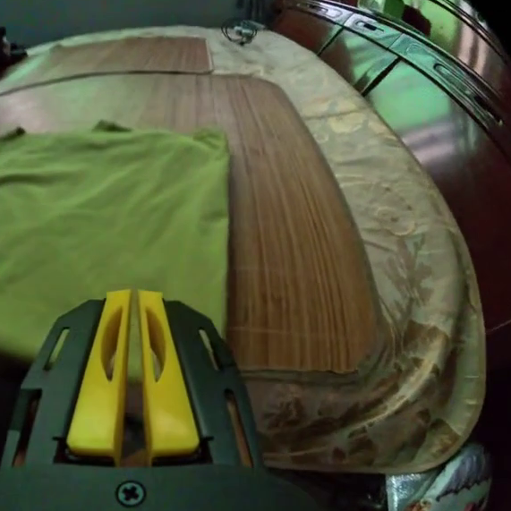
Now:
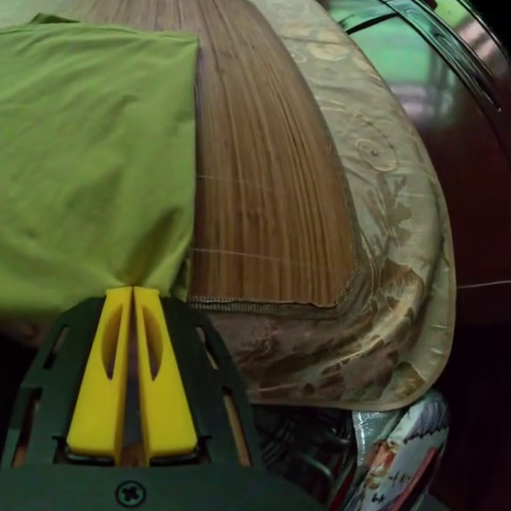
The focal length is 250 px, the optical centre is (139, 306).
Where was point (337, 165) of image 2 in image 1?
[357, 239]
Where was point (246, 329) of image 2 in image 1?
[271, 395]
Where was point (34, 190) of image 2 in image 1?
[103, 280]
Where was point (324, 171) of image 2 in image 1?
[343, 248]
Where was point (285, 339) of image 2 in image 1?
[309, 403]
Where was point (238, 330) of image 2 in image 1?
[264, 394]
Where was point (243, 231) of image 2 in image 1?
[267, 312]
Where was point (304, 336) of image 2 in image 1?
[328, 399]
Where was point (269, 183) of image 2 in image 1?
[291, 269]
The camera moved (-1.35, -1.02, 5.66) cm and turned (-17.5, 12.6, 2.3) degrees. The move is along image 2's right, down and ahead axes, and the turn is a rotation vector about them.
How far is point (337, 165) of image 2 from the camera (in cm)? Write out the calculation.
Same point in image 1: (357, 239)
Lens distortion: too large to triangulate
Depth by eye ≈ 23.7 cm
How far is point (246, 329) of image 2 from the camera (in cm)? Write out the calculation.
Same point in image 1: (271, 395)
Lens distortion: too large to triangulate
Depth by eye ≈ 22.0 cm
